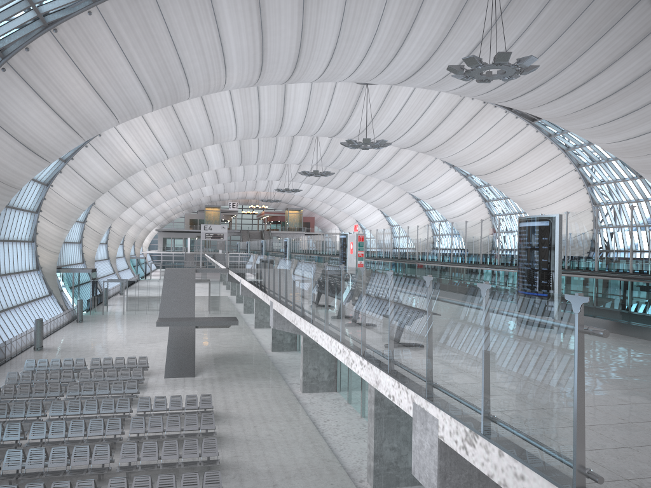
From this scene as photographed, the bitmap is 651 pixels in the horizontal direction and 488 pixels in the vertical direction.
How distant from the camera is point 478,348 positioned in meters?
3.98

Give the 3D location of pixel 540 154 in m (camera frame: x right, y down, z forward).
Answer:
(19.27, -8.08, 50.64)

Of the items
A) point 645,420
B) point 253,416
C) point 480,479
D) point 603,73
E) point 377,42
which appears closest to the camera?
point 645,420

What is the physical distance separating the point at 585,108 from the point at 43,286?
41878 millimetres

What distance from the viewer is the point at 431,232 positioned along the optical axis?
1997cm

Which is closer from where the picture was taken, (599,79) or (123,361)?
(123,361)

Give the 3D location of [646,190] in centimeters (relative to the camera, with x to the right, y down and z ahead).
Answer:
(2641, -442, 4642)

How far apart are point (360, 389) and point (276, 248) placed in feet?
121

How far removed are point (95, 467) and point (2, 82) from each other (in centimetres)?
1717

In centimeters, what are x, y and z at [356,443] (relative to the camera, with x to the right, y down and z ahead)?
(103, 652, 1840)

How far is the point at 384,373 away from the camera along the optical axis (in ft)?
19.6

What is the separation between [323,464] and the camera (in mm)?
16322

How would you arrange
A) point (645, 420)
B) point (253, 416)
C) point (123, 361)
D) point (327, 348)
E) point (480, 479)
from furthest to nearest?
point (123, 361), point (253, 416), point (327, 348), point (480, 479), point (645, 420)

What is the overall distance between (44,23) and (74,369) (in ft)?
50.1

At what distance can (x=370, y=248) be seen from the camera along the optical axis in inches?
1056

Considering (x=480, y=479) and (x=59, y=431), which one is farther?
(x=59, y=431)

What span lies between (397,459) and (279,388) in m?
10.8

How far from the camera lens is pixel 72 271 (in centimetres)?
4998

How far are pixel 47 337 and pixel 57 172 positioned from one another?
12391mm

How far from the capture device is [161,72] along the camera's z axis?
2780 centimetres

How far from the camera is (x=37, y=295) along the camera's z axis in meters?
42.3

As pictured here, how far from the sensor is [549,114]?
3865 cm
